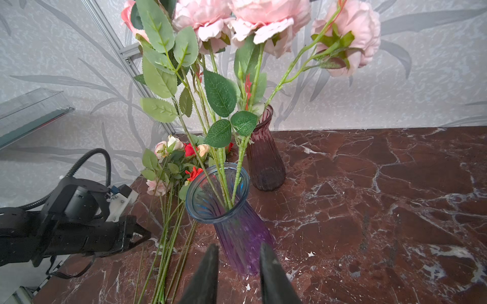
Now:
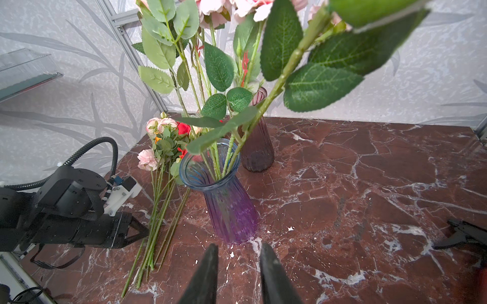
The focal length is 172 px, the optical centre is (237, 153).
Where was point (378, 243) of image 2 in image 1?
[416, 269]
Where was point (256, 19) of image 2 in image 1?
[256, 41]
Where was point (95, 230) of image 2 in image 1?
moved
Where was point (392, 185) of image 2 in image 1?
[421, 198]
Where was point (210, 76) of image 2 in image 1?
[212, 103]
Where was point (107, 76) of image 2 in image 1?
[116, 105]
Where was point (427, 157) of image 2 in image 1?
[459, 163]
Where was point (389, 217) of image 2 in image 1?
[425, 237]
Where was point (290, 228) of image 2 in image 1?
[310, 253]
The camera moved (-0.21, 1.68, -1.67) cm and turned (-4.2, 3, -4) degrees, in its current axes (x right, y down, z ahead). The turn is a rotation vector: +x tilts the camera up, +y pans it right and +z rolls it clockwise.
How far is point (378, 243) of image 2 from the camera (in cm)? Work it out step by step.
In image 1: (416, 269)
Lens distortion: small, but non-square pixels can throw off triangulation
Depth: about 33.9 cm
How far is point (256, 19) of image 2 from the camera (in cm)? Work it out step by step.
In image 1: (256, 41)
Lens distortion: small, but non-square pixels can throw off triangulation
Depth: about 16.1 cm
